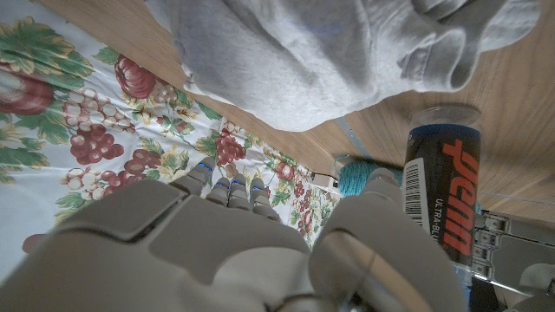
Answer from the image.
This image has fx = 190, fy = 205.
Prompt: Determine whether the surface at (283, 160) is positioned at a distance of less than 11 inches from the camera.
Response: no

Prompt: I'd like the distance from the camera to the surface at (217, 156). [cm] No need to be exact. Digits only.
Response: 45

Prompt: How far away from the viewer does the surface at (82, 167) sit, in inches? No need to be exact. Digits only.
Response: 11

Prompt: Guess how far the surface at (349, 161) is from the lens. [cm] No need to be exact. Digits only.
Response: 49

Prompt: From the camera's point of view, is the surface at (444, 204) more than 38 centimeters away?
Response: no

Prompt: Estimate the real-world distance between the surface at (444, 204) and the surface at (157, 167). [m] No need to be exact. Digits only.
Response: 0.43

